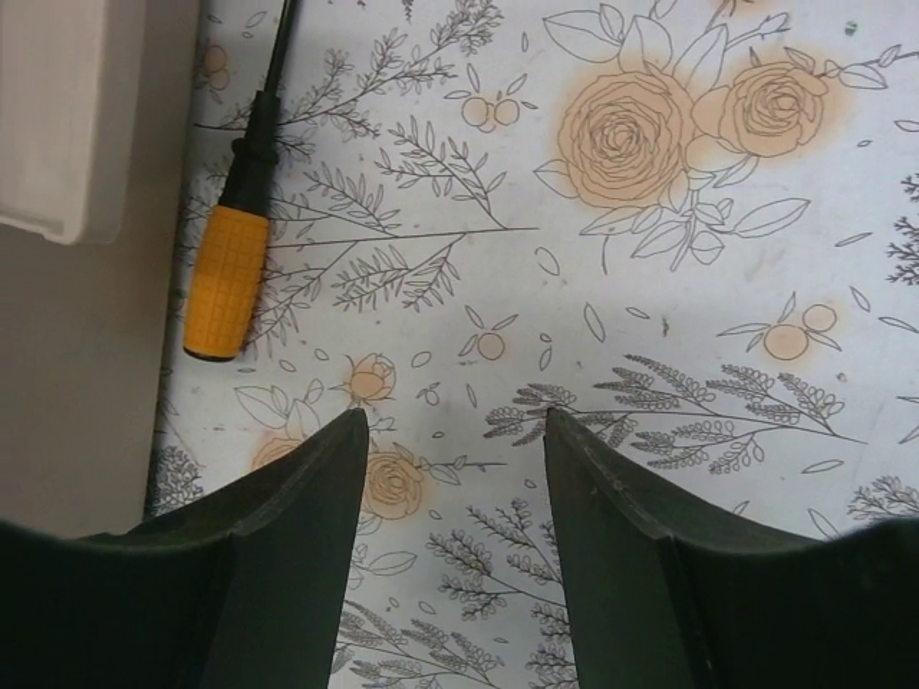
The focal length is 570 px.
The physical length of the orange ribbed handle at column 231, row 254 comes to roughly 54 mm.
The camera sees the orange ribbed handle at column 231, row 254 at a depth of 195 mm.
